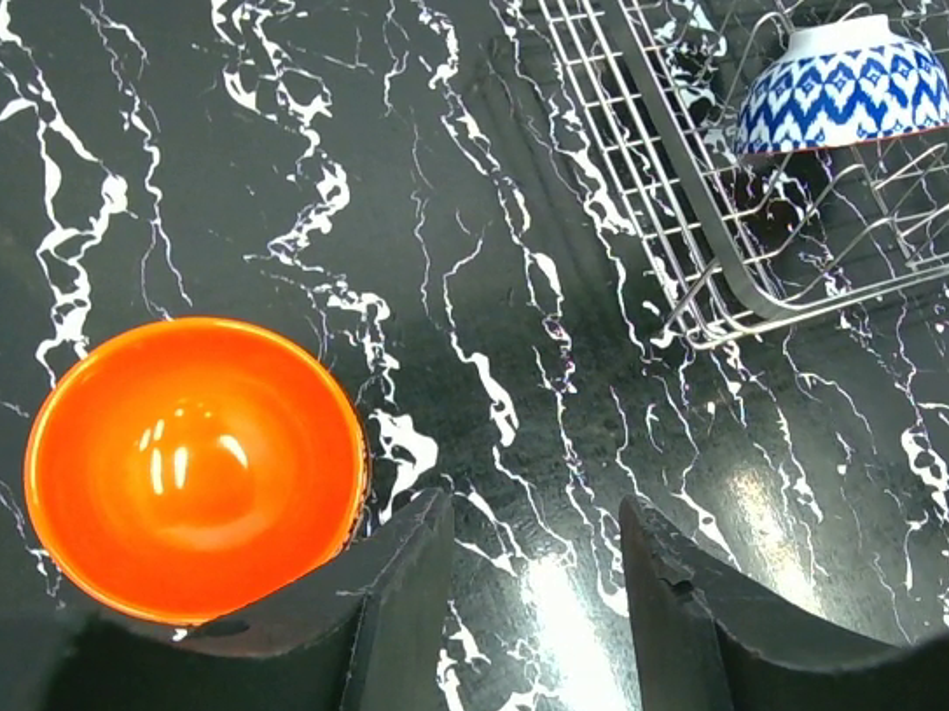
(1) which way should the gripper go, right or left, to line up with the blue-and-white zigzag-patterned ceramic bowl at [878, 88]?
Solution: right
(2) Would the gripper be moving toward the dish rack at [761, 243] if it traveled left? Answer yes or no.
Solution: no
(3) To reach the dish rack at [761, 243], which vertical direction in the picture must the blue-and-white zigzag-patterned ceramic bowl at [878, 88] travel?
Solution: down
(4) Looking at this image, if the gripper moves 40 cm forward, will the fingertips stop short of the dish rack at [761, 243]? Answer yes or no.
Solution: no
